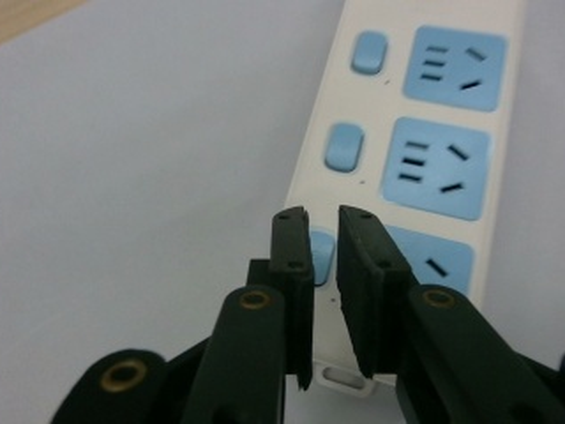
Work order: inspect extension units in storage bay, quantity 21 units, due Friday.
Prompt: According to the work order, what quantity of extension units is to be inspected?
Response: 21 units

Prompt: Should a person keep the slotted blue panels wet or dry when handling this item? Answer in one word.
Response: Dry

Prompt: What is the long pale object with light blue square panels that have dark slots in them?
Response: It is a power strip with several outlets.

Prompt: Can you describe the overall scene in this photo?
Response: A white power strip with light blue sockets and switches lies on a plain pale surface. The two dark jaws of a gripper reach in from the bottom of the view, partly covering the strip. A bit of tan, wood-coloured surface shows in the upper left corner.

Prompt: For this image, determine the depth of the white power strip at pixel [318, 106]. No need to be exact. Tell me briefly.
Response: Around 147 millimetres.

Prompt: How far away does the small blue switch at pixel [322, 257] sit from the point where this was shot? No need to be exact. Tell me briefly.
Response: Depth: 131 millimetres.

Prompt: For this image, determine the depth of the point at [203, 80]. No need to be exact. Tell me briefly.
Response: 196 millimetres.

